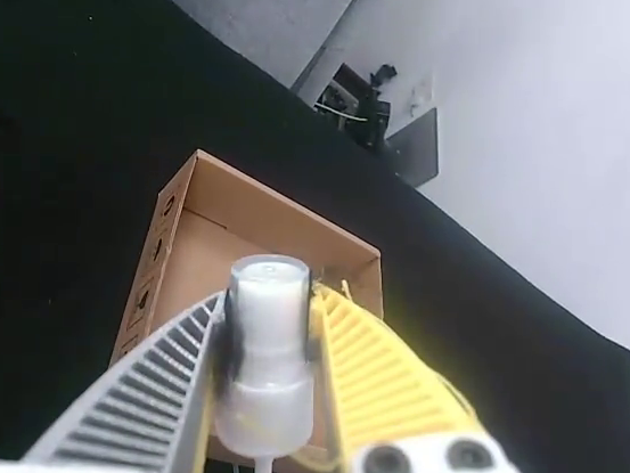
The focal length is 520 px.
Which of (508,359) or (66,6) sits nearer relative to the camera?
(66,6)

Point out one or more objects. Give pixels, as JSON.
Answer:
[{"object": "box", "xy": [178, 252]}]

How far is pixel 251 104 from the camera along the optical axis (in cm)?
44.4

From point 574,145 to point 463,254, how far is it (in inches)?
24.55

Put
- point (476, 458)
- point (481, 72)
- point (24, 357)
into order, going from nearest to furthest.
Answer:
point (476, 458) → point (24, 357) → point (481, 72)

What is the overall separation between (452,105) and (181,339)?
149.5 cm

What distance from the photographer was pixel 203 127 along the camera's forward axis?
0.397 metres

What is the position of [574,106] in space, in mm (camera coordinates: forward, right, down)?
(1086, 540, -270)

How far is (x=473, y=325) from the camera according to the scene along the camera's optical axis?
1.716 feet

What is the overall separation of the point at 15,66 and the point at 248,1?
29.2 cm

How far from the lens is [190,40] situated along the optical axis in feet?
1.400

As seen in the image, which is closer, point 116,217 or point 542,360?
point 116,217

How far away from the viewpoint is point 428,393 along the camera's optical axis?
0.094 metres

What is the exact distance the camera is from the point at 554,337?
62.4 centimetres

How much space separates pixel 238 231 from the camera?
366 millimetres

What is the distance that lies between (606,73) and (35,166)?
1096mm

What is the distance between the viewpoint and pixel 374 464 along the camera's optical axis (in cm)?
7.9

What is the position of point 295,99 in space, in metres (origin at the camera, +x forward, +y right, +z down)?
(0.493, -0.019, -0.132)
